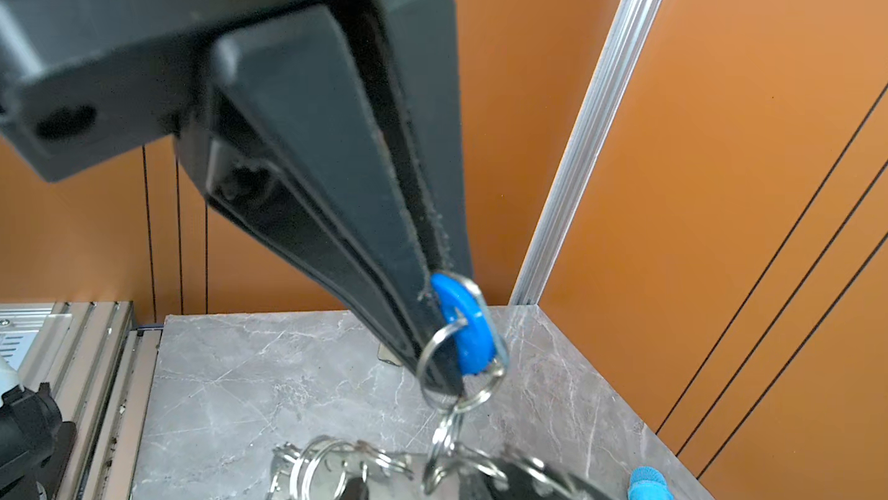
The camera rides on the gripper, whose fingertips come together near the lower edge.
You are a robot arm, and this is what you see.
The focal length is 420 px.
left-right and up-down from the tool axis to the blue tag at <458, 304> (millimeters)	right 10, up 41
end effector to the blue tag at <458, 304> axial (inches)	0.4
